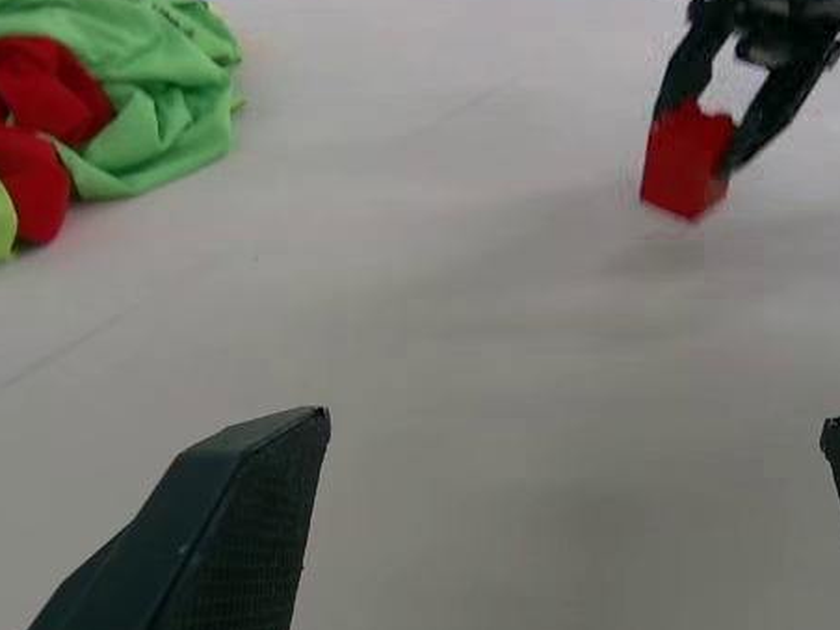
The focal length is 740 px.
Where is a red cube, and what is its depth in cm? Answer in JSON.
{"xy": [688, 158], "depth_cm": 33.2}
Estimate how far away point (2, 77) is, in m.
0.35
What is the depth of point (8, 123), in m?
0.34
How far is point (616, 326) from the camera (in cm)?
28.8
